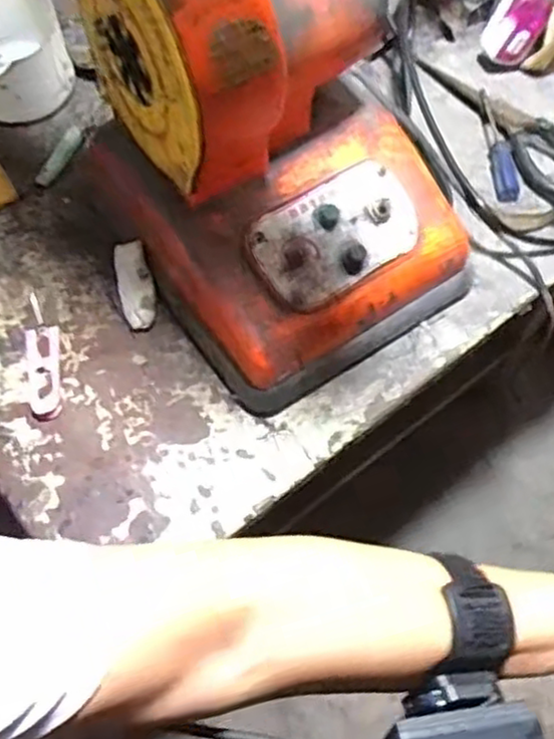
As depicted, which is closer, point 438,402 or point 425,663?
point 425,663

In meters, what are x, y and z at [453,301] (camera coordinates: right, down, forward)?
(0.126, -0.048, 0.518)

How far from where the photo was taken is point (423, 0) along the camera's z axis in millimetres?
668

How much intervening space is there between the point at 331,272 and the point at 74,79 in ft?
1.058

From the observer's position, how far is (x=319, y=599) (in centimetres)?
30.8

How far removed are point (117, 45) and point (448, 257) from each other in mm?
246

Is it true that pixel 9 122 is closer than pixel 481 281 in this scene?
No

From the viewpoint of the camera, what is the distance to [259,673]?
29.4 cm

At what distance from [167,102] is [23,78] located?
9.03 inches

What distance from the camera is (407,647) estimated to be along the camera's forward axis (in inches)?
12.31

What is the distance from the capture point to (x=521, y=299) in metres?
0.526

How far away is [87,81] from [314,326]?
341 millimetres

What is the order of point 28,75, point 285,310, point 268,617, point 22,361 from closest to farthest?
point 268,617 < point 285,310 < point 22,361 < point 28,75

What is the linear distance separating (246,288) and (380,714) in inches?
20.28

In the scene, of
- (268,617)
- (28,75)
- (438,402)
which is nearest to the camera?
(268,617)

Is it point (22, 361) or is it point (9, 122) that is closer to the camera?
point (22, 361)

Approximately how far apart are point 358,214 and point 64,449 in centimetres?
24.3

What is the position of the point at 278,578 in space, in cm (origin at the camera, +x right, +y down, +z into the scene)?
(0.1, 8.9, 30.5)

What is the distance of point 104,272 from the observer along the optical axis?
0.535m

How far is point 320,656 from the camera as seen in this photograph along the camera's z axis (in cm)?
30.1

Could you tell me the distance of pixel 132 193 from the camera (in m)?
0.491

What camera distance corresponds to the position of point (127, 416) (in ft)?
1.586

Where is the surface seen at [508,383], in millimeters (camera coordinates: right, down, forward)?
(285, 17, 892)
